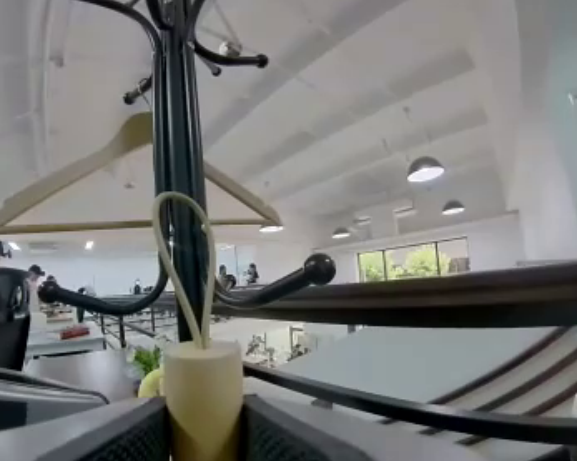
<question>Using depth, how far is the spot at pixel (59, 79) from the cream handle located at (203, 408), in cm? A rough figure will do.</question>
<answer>356 cm</answer>
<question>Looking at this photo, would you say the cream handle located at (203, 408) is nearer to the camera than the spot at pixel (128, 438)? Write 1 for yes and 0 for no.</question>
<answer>0</answer>
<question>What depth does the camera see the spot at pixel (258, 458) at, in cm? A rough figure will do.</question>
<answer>7 cm</answer>
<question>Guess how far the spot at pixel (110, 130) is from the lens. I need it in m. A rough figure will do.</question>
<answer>3.11 m</answer>
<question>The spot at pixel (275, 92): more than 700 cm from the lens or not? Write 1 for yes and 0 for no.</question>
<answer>0</answer>
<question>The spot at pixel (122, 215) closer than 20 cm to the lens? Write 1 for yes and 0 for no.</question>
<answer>0</answer>
